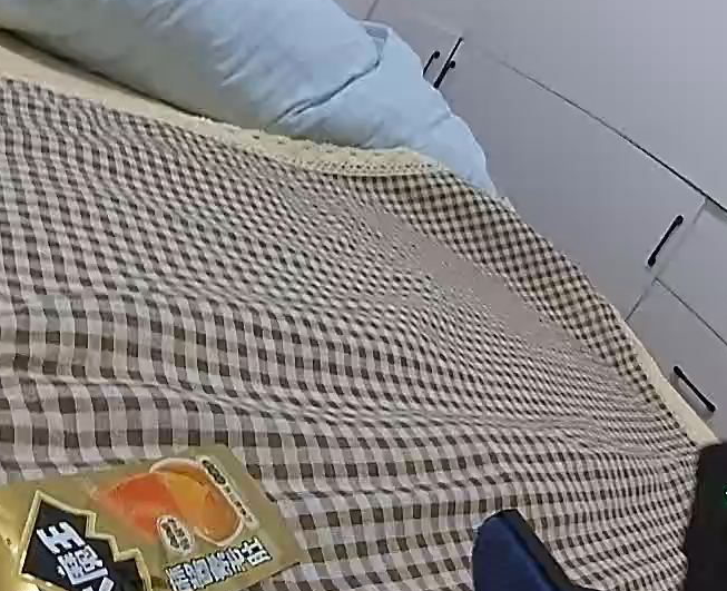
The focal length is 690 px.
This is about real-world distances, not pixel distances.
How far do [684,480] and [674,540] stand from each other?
0.432 feet

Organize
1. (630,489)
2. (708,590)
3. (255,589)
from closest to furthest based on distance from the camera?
(708,590), (255,589), (630,489)

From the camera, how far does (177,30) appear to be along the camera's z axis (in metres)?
0.611

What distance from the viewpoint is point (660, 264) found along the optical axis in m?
1.326

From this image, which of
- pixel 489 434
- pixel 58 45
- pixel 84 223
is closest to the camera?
pixel 84 223

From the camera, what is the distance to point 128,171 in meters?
0.437

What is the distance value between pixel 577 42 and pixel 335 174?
110.0cm

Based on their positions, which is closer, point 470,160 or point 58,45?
point 58,45

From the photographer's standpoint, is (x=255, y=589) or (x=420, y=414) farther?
(x=420, y=414)

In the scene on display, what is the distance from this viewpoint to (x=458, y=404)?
1.381 ft

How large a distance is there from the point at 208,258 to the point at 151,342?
11.8 centimetres

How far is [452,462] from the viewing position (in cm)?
35.4

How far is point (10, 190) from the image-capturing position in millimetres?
334

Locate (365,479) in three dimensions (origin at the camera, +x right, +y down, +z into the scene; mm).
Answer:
(3, 80, 296)

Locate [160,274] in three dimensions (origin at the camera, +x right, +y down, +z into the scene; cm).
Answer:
(-10.5, -1.1, 34.7)

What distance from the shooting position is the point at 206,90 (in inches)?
25.63

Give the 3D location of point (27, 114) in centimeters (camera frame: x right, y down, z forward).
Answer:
(-23.5, -13.5, 43.7)

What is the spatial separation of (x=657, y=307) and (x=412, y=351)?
41.18 inches

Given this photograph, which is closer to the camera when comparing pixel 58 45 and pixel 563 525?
pixel 563 525

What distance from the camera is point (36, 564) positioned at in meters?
0.156

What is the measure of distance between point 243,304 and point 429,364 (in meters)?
0.140

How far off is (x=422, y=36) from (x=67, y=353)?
185.9cm

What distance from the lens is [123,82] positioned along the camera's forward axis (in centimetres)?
62.9
